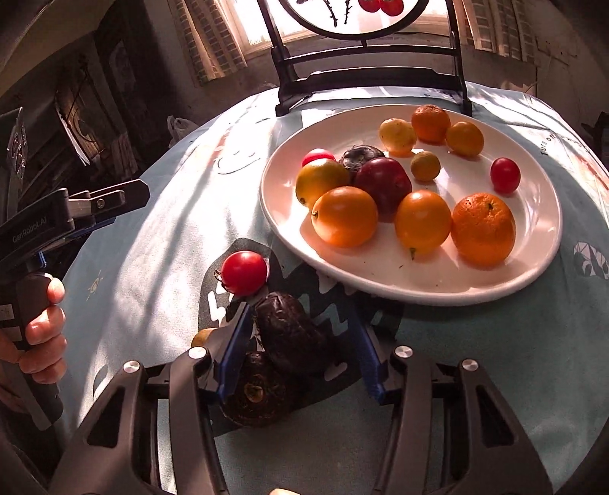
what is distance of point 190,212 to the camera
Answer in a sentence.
It's about 9.9 in away.
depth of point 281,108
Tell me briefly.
Roughly 15.8 in.
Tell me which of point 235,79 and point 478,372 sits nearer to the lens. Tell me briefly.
Looks like point 478,372.
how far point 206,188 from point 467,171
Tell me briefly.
About 11.8 in apart.
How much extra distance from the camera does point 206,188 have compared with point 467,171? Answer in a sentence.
Point 206,188 is 4.3 in farther back.
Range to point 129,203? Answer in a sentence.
That's 4.5 in.
